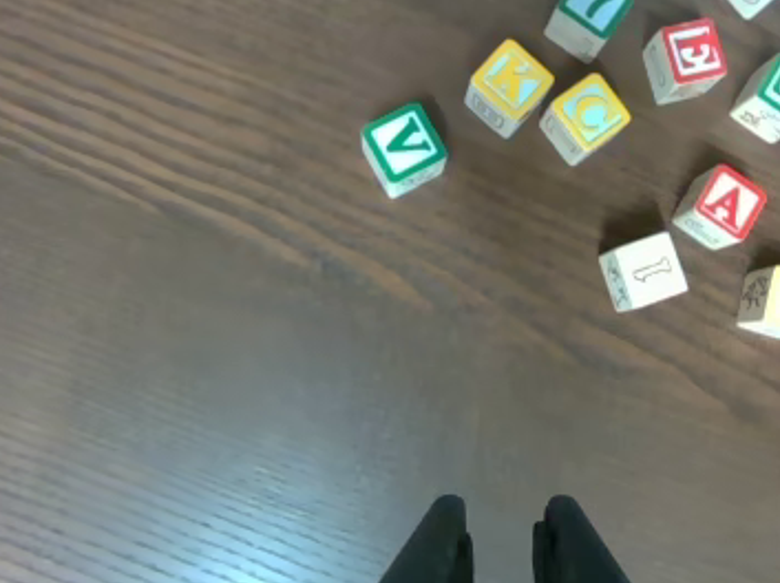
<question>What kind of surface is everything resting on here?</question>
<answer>A dark brown wooden surface</answer>
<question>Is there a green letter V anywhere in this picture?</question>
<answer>Yes, there is a green letter V.</answer>
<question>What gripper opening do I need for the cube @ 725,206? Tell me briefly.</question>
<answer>About 3.7 cm, judging by the image.</answer>
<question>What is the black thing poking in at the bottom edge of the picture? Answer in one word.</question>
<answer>Gripper</answer>
